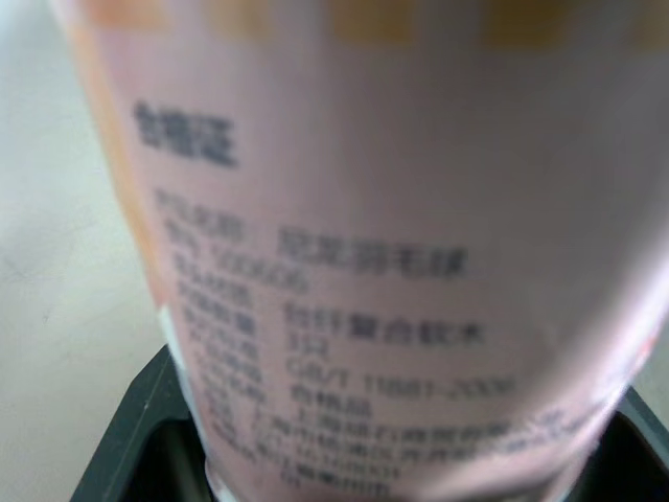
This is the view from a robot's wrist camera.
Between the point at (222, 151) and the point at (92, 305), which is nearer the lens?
the point at (222, 151)
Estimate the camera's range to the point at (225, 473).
about 2.5in
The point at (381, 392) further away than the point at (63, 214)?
no
